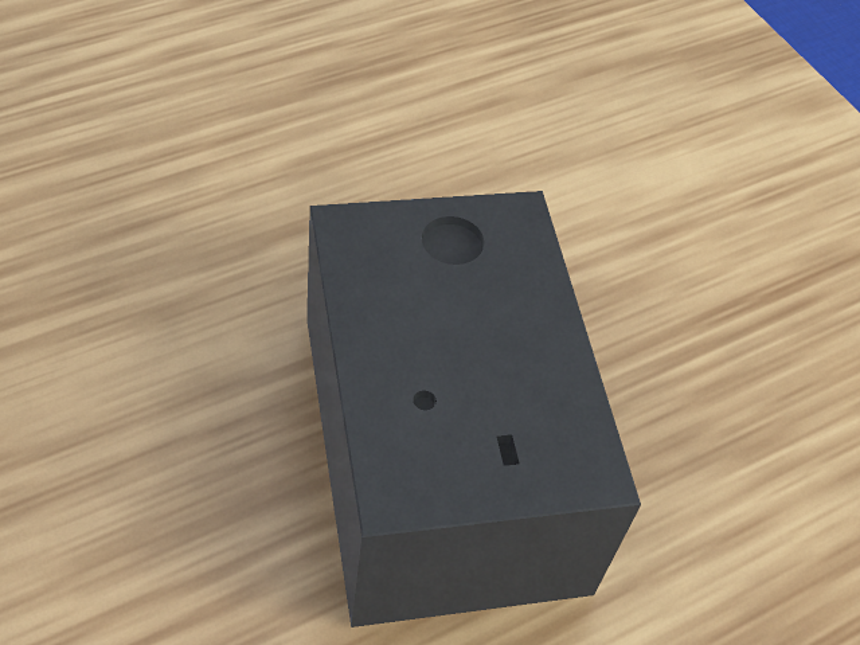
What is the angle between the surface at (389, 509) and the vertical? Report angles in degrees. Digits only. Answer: 90
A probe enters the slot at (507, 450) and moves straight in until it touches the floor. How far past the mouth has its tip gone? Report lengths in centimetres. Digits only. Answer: 0.5
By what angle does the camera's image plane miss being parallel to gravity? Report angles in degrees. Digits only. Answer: 53
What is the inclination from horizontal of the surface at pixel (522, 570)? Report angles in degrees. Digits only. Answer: 90
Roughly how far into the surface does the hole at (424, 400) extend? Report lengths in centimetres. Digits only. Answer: 0.3
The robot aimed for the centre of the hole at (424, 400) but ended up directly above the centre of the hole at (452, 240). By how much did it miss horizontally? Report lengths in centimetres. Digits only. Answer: 6.0
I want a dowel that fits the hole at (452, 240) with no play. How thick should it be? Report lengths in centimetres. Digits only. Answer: 1.9
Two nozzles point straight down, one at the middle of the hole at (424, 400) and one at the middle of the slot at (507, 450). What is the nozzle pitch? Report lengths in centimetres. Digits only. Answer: 2.7
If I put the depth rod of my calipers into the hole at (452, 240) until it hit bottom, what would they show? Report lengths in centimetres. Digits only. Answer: 0.4
